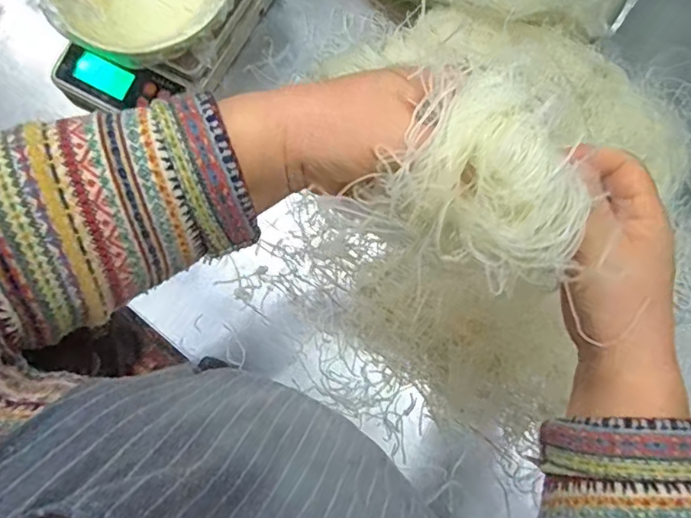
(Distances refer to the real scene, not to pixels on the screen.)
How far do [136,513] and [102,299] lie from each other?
4.91 inches

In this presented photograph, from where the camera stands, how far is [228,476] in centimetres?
22.9

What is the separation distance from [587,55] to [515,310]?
0.25 metres

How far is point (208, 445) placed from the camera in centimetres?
23.8

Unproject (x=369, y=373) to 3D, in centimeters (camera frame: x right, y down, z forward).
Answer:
(2.3, 11.1, 51.8)

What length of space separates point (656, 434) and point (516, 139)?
0.522 ft

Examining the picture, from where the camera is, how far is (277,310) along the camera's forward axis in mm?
538

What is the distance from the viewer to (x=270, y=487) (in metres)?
0.25

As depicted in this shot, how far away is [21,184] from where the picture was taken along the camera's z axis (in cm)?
24.0

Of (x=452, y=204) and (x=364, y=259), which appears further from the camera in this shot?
(x=364, y=259)

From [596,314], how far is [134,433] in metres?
0.23

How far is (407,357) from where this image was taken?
511mm

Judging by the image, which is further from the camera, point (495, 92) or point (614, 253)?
point (614, 253)

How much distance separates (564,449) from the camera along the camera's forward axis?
0.29 metres

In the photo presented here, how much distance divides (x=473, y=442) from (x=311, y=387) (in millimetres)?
160

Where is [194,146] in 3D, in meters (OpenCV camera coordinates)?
(-0.071, -0.053, 0.253)

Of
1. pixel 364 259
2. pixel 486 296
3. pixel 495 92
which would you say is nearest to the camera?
pixel 495 92

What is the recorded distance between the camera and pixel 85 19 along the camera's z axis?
51.0 cm

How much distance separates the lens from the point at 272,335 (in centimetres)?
53.5

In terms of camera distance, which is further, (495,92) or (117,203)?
(117,203)

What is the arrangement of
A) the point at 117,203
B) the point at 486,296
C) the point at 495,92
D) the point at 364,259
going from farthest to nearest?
the point at 364,259, the point at 486,296, the point at 117,203, the point at 495,92

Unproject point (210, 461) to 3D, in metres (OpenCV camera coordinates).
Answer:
(-0.056, 0.084, 0.226)

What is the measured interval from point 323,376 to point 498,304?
18.0cm
